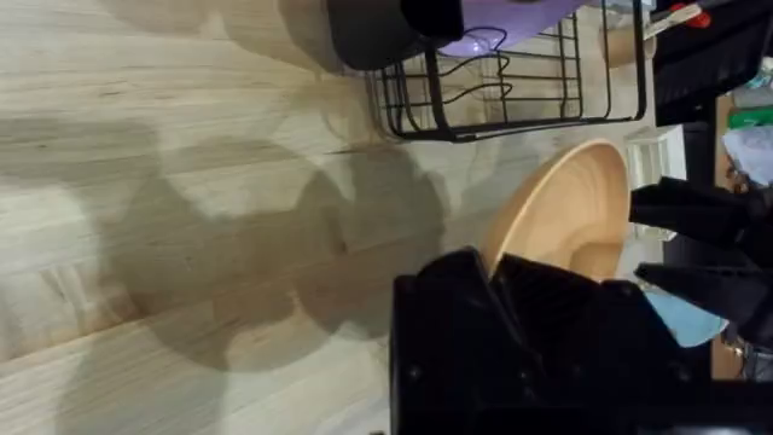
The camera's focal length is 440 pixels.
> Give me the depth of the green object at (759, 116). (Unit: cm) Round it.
166
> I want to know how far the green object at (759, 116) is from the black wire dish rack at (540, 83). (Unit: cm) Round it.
162
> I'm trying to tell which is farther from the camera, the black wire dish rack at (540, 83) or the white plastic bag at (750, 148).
white plastic bag
